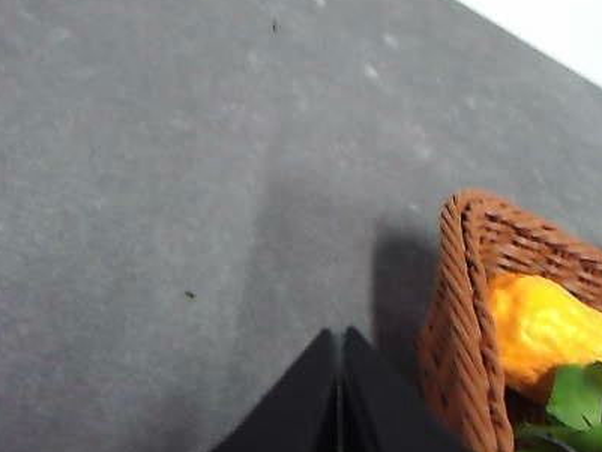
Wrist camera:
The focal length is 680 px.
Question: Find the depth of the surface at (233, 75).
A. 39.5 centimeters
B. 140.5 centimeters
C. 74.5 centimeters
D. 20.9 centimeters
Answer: A. 39.5 centimeters

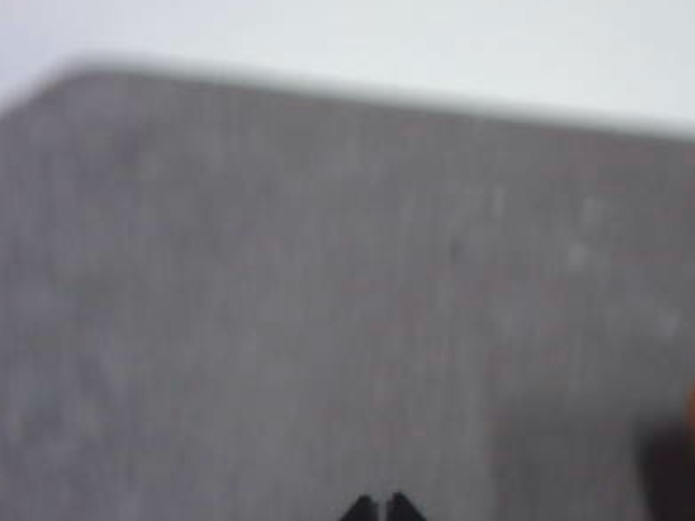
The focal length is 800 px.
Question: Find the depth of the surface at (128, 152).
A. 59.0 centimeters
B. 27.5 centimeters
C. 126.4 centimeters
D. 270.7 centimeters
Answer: A. 59.0 centimeters

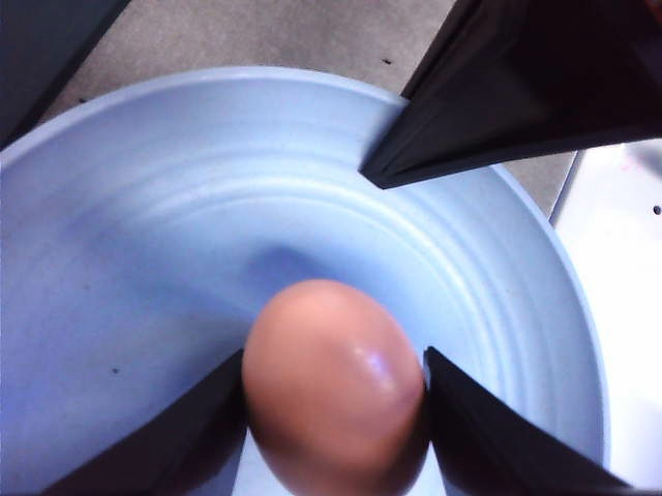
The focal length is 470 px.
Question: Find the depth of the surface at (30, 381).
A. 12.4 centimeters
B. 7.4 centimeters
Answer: A. 12.4 centimeters

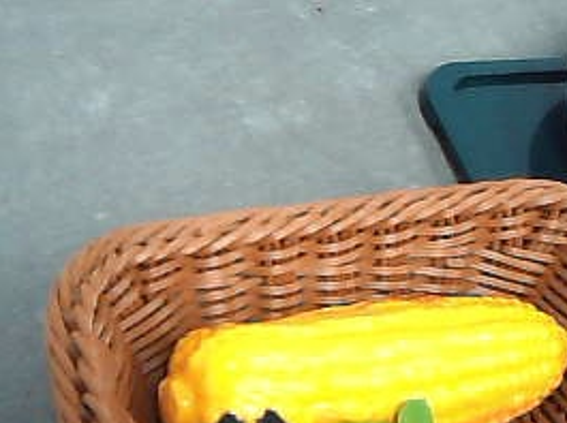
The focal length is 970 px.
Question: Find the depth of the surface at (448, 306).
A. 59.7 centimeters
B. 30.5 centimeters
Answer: B. 30.5 centimeters

